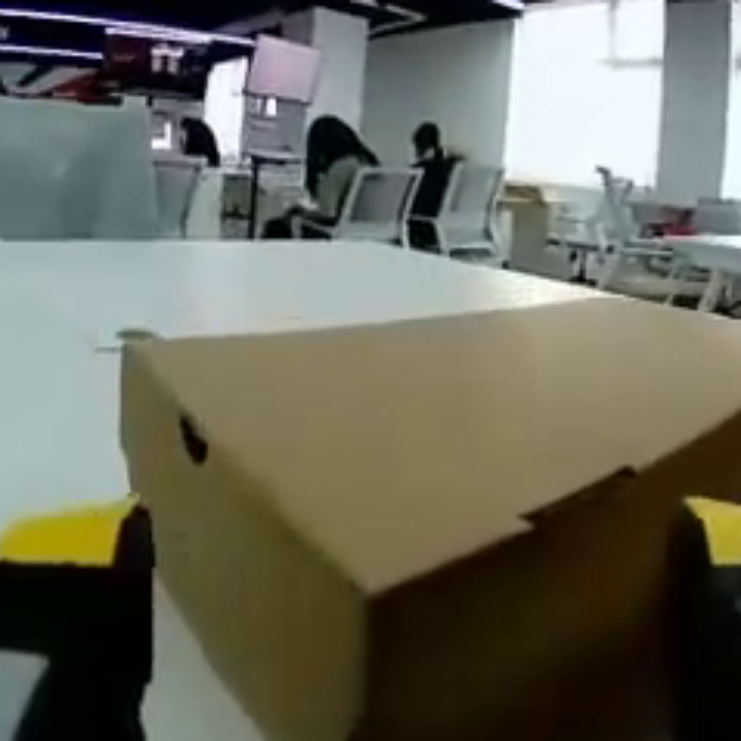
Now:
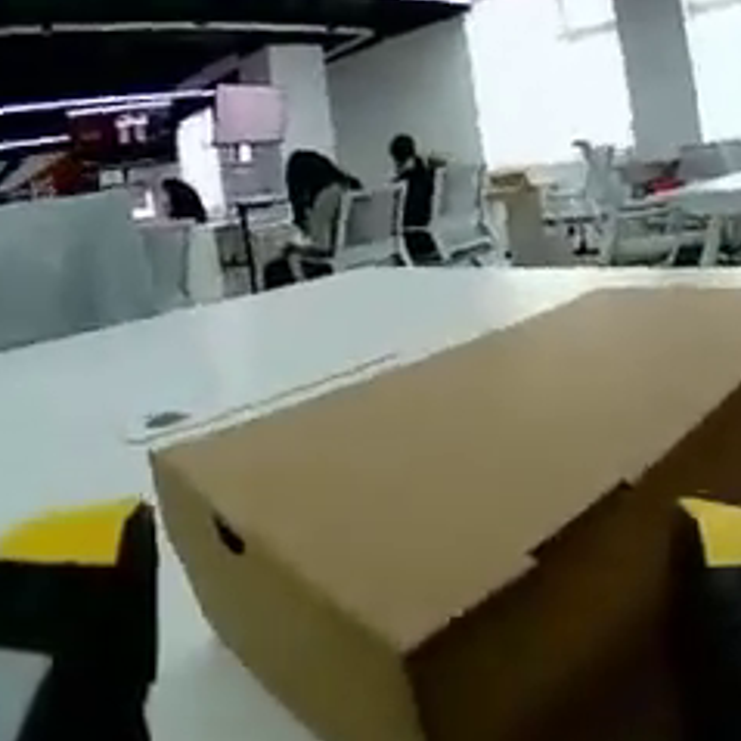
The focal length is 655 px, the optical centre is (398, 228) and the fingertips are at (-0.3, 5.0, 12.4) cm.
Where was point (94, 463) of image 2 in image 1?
[62, 374]
